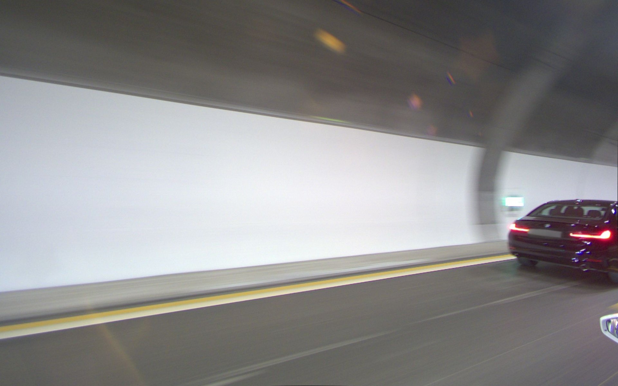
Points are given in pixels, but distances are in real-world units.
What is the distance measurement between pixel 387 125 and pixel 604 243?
16.0ft

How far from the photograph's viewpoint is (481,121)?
31.8ft

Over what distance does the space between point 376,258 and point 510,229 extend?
2.78 meters

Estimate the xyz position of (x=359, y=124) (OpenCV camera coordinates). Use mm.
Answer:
(1164, -1649, 7712)

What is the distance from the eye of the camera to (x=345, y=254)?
25.0 ft

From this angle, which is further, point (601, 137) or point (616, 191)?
point (616, 191)

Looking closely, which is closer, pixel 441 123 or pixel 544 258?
pixel 544 258

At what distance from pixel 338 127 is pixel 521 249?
434cm

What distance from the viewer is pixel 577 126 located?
12.4m

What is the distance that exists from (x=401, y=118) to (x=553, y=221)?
4395 mm

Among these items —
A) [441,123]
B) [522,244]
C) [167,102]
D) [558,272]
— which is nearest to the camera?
[558,272]

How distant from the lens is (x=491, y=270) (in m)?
5.97

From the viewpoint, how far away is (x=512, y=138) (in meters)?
10.9

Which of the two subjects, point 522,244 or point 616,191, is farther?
point 616,191

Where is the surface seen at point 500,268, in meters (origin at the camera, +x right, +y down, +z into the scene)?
(3.41, 1.26, 5.71)

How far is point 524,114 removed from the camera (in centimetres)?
1053

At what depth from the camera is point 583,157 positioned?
45.6 ft

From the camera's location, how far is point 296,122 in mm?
6860

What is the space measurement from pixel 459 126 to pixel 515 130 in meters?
2.87

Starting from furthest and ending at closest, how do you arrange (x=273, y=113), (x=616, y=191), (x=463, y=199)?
(x=616, y=191) > (x=463, y=199) > (x=273, y=113)

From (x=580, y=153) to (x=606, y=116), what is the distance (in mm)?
1585

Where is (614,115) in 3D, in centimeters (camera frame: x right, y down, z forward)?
(1238, -314, 1294)

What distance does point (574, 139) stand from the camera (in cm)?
1286
